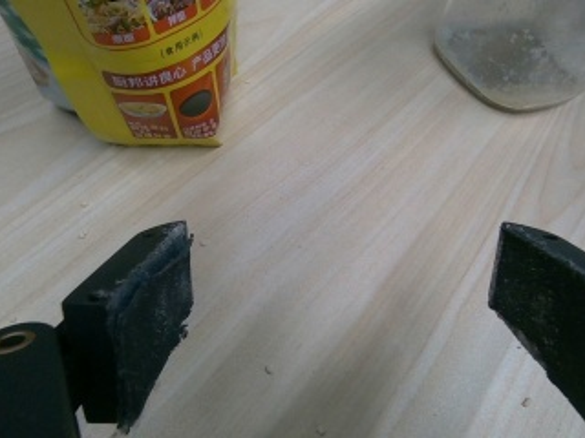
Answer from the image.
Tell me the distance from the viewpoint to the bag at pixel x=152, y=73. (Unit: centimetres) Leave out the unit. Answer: 12.0
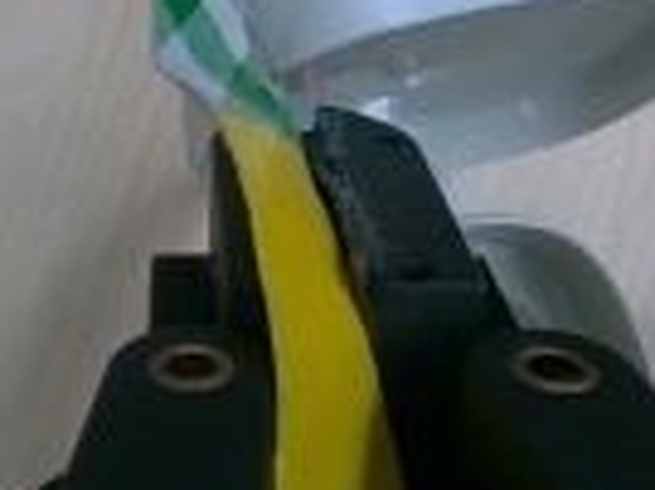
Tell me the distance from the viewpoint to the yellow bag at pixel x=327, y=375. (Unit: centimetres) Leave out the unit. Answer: 8.0
